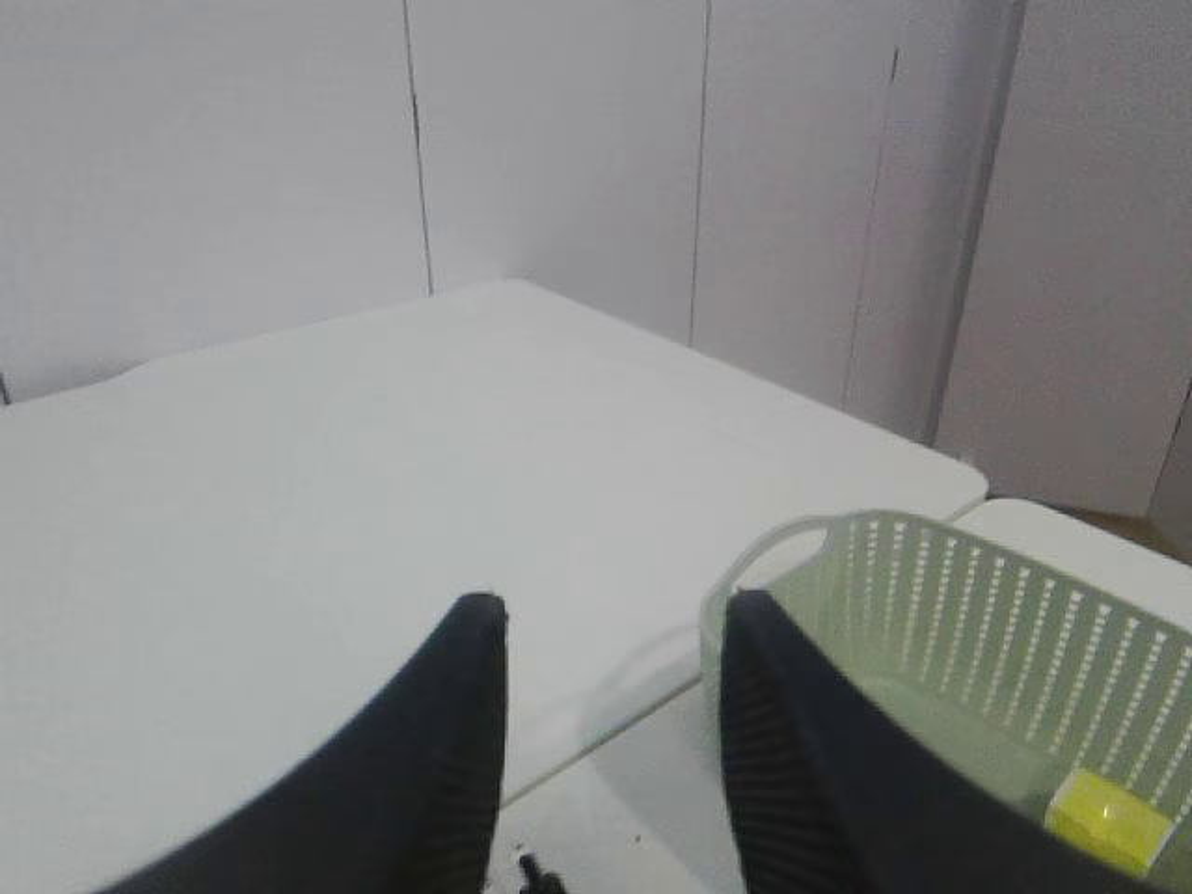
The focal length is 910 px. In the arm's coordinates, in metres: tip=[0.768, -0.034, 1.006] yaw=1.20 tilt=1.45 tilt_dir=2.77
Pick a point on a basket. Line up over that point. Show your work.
Basket: pixel (1012, 665)
Going straight down, the gripper lands: below the picture
Error right in the picture: about 0.192 m
Error up in the picture: about 0.227 m
Picture right, in the arm's axes = (cos(yaw), sin(yaw)) = (cos(1.20), sin(1.20)) = (0.362, 0.932)
Picture up, in the arm's axes = (-sin(yaw), cos(yaw)) = (-0.932, 0.362)
Move = error right * picture right + error up * picture up = 0.192 * (0.362, 0.932) + 0.227 * (-0.932, 0.362) = (-0.142, 0.261) m
Goal = tip + move = (0.768, -0.034) + (-0.142, 0.261) = (0.626, 0.227) m
Length of the move = sqrt((-0.142)^2 + 0.261^2) = 0.297 m
Lined up before moving (within 0.02 m)? 0.297 >= 0.02, so no
